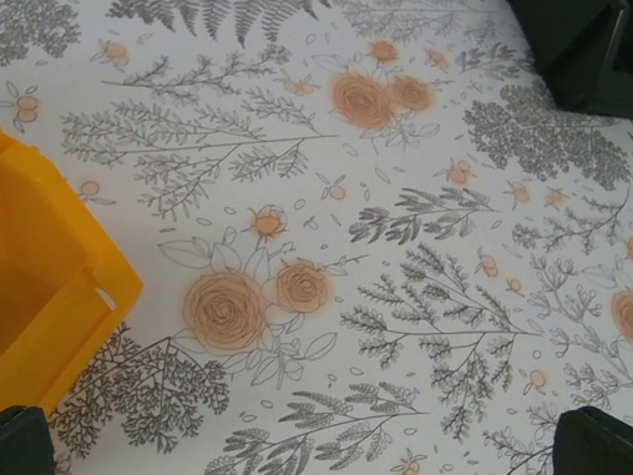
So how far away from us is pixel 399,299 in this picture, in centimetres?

Approx. 28.8 centimetres

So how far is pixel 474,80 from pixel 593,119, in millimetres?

Approx. 108 millimetres

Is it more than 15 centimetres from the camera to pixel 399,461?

Yes

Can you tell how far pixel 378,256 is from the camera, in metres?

Approx. 0.297 metres

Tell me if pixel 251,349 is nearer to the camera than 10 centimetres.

No

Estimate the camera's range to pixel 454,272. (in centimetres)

Approx. 30.9 centimetres

